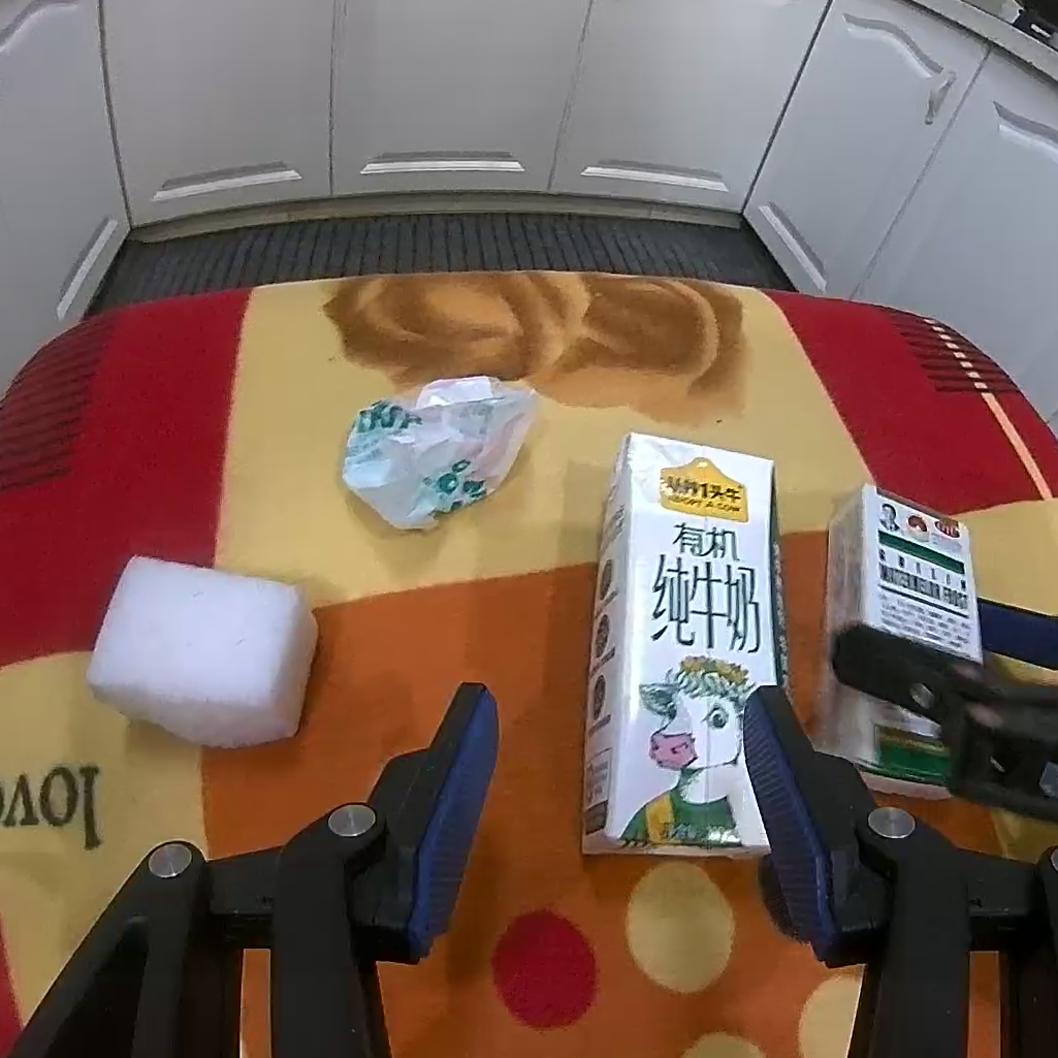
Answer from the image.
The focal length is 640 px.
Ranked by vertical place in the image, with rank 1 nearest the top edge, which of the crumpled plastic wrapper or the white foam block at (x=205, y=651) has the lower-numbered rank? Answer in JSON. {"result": "the crumpled plastic wrapper"}
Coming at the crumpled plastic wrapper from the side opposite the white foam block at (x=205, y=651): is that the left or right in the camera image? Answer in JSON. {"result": "right"}
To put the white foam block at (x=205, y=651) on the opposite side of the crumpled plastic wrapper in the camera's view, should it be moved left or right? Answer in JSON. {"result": "right"}
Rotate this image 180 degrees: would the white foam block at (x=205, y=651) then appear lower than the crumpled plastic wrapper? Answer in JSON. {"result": "no"}
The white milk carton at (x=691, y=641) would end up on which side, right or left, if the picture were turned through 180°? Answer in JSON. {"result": "left"}
